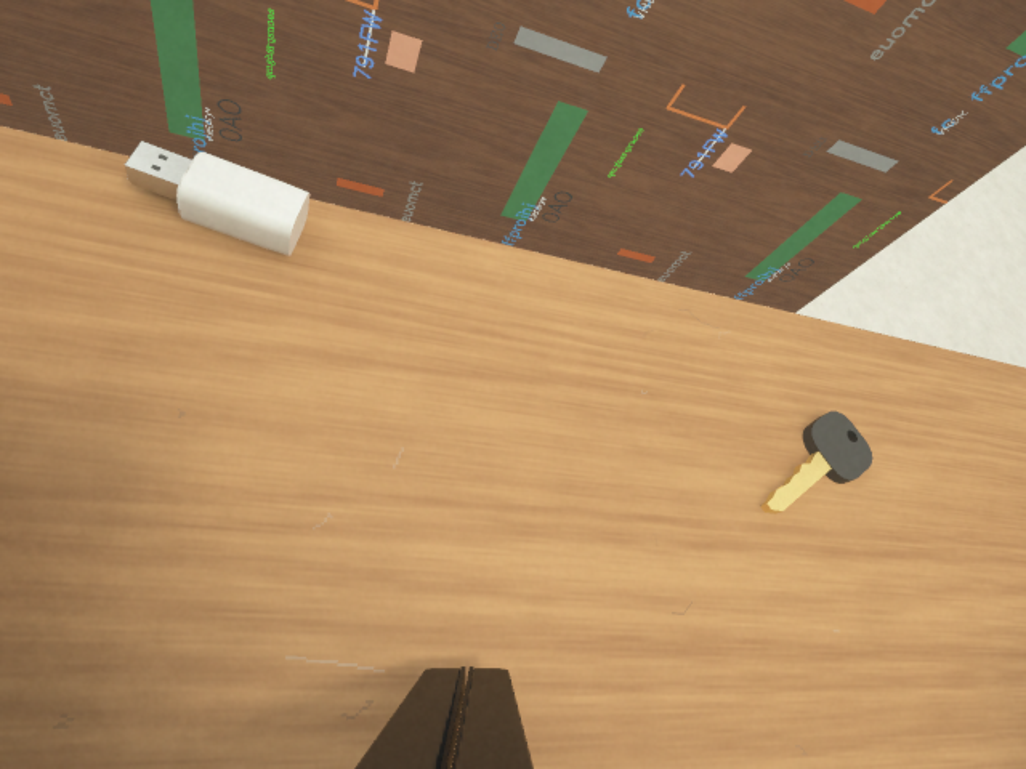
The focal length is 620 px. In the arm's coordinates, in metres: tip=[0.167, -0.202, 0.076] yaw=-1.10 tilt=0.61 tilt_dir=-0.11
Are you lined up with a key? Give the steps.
Key: pixel (826, 457)
Spot straight below the gripper: (457, 678)
Error right in the picture ≈ 0.107 m
Error up in the picture ≈ 0.060 m
Picture right, in the arm's axes = (cos(yaw), sin(yaw)) = (cos(-1.10), sin(-1.10)) = (0.454, -0.891)
Picture up, in the arm's axes = (-sin(yaw), cos(yaw)) = (0.891, 0.454)
Move = error right · picture right + error up · picture up = 0.107 · (0.454, -0.891) + 0.060 · (0.891, 0.454) = (0.102, -0.068) m
Target = tip + move = (0.167, -0.202) + (0.102, -0.068) = (0.269, -0.270) m
Distance to move = √(0.102² + (-0.068)²) = 0.123 m
Lined up (within 0.02 m)? 0.123 ≥ 0.02, so no
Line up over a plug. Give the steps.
Plug: pixel (223, 196)
Spot straight below the gripper: (457, 678)
Error right in the picture ≈ -0.062 m
Error up in the picture ≈ 0.094 m
Picture right, in the arm's axes = (cos(yaw), sin(yaw)) = (cos(-1.10), sin(-1.10)) = (0.454, -0.891)
Picture up, in the arm's axes = (-sin(yaw), cos(yaw)) = (0.891, 0.454)
Move = error right · picture right + error up · picture up = -0.062 · (0.454, -0.891) + 0.094 · (0.891, 0.454) = (0.056, 0.098) m
Target = tip + move = (0.167, -0.202) + (0.056, 0.098) = (0.223, -0.104) m
Distance to move = √(0.056² + 0.098²) = 0.113 m
Lined up before the move (within 0.02 m)? 0.113 ≥ 0.02, so no
